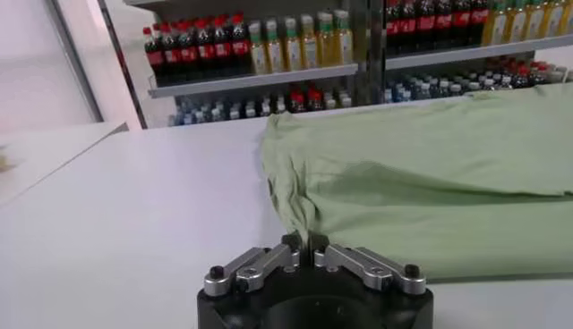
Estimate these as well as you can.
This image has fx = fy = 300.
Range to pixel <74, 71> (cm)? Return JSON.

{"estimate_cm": 161.6}

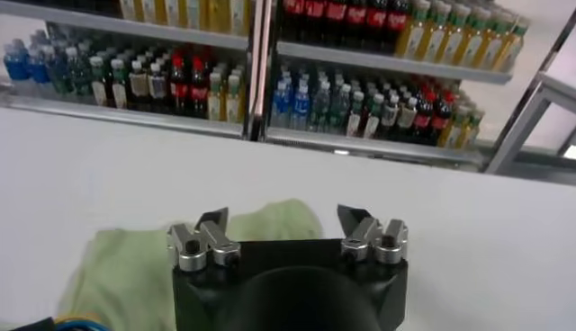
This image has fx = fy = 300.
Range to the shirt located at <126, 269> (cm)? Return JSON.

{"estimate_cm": 30.9}

